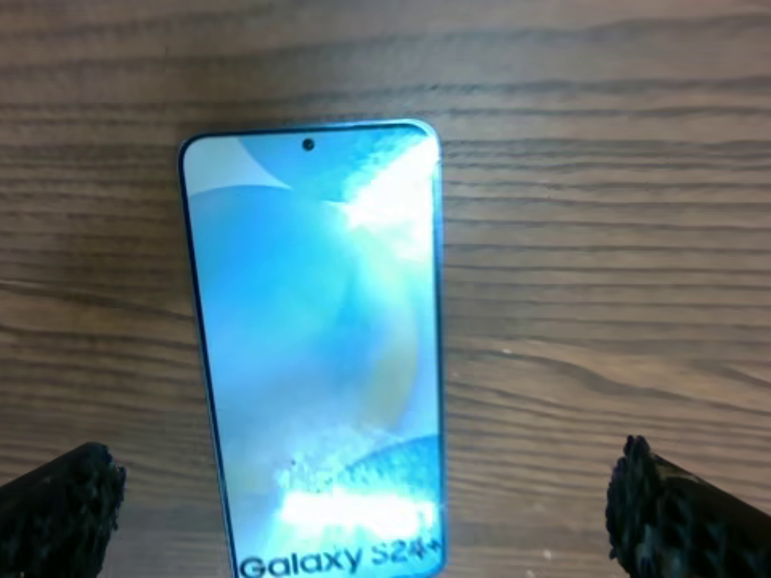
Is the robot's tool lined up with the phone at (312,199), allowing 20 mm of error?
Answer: nope
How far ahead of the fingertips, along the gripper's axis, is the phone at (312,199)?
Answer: 7.9 cm
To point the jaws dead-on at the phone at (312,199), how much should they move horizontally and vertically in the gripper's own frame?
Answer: left: 1.7 cm, up: 2.8 cm
